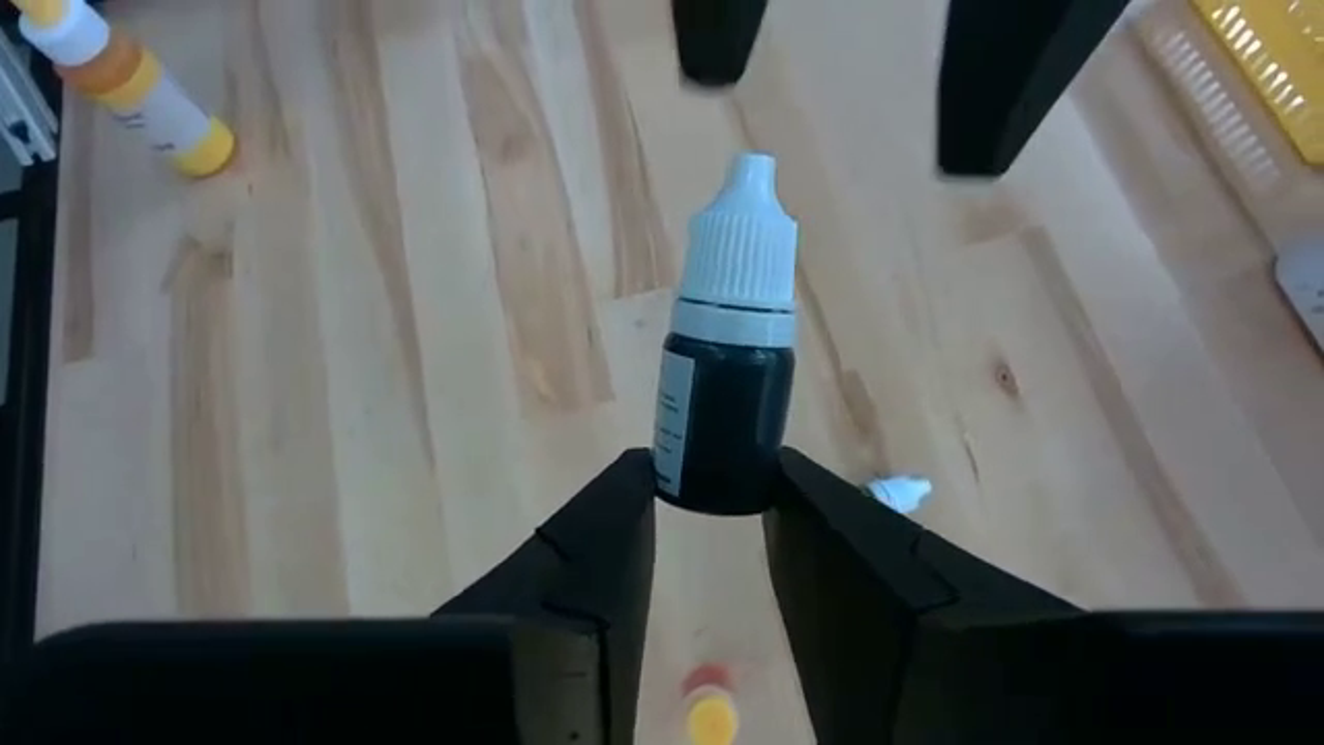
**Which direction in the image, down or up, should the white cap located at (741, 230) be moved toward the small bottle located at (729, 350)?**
down

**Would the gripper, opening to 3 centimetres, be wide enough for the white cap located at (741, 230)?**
yes

